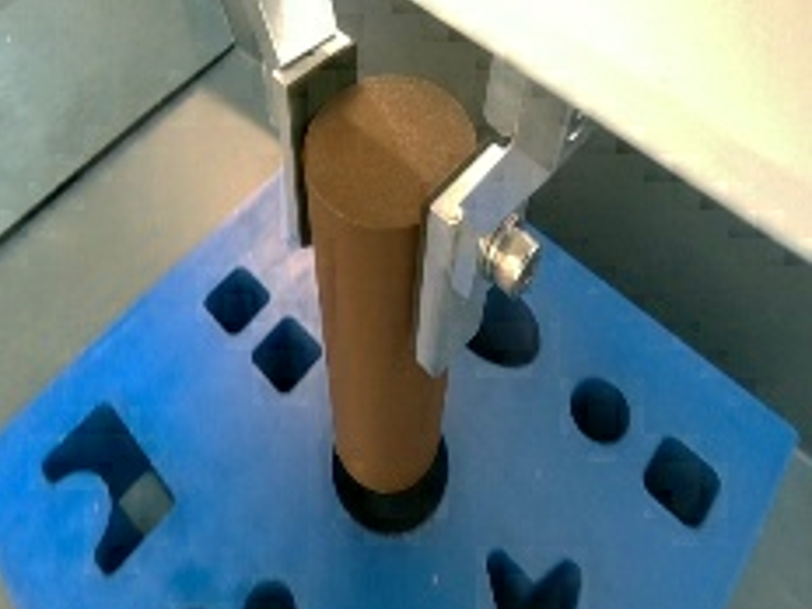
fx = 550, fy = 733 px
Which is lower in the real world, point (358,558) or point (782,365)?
Point (782,365)
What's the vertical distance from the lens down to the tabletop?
235 millimetres
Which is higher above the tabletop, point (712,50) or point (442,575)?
Point (712,50)
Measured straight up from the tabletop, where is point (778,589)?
0 millimetres
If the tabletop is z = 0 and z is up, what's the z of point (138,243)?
0 millimetres
